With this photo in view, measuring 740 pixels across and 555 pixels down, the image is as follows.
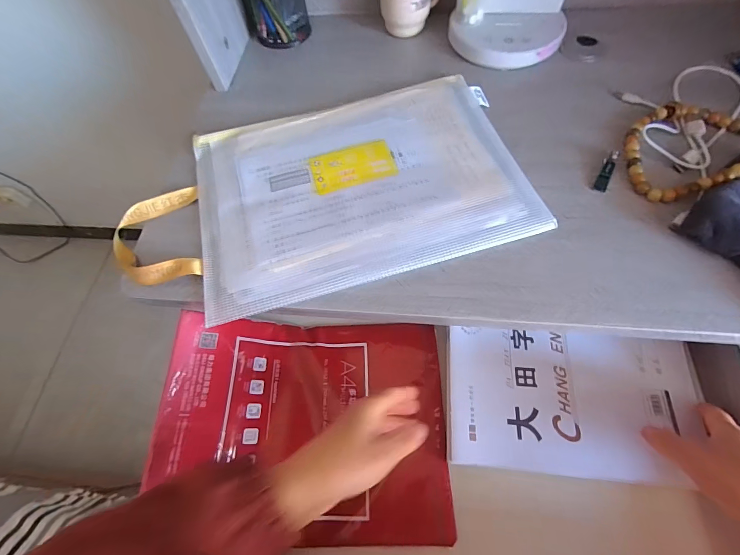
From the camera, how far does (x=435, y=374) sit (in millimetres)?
386

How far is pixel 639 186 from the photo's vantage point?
0.34m

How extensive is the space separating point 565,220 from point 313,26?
1.510ft

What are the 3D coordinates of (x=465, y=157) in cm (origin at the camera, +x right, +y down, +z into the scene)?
(10.4, -13.2, 36.8)

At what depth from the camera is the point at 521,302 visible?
11.72 inches

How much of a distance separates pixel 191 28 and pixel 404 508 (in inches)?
22.61

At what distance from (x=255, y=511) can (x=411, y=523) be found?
19.6 cm

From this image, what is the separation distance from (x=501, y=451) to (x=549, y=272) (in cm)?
18.9

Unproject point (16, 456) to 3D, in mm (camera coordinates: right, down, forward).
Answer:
(-993, 502, 946)

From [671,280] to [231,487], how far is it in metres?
0.38

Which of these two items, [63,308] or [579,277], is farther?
[63,308]

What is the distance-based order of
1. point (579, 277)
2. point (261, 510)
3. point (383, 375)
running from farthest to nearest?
point (383, 375) → point (579, 277) → point (261, 510)

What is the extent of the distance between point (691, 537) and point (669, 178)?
35.1 cm

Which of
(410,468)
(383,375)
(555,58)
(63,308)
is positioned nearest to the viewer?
(410,468)

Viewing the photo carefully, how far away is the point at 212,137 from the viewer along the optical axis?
404 millimetres

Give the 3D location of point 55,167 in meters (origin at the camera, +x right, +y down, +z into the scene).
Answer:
(-1.073, -0.378, 1.151)

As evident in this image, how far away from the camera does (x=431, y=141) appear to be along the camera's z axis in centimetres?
37.9

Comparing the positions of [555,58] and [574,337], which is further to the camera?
[555,58]

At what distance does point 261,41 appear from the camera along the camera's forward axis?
500 mm

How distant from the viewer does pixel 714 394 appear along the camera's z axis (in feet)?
1.16

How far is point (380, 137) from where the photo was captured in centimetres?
38.6

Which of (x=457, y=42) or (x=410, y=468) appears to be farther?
(x=457, y=42)

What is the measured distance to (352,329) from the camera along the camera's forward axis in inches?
16.50
